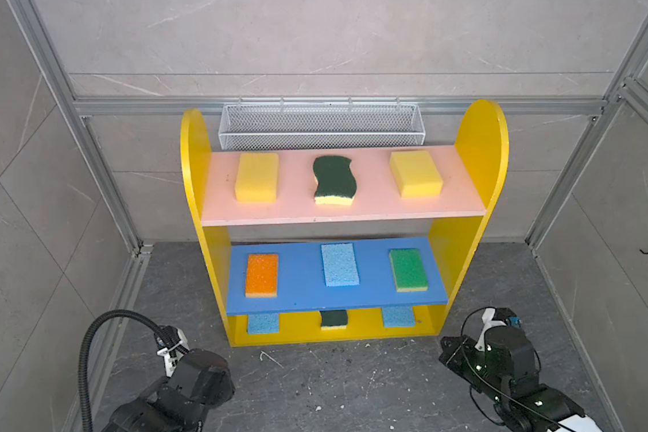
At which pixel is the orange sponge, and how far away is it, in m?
(262, 270), 0.956 m
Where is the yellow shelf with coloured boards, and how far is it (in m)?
(351, 244), 1.006 m
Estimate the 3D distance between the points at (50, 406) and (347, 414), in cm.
63.6
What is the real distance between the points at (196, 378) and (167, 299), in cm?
62.7
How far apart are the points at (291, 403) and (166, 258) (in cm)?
57.1
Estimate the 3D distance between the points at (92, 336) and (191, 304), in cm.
57.2
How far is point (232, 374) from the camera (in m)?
0.963
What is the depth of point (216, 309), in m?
0.887
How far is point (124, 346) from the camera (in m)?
1.011
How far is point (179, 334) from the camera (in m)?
0.671
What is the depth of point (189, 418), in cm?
55.0
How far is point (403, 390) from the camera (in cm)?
94.0
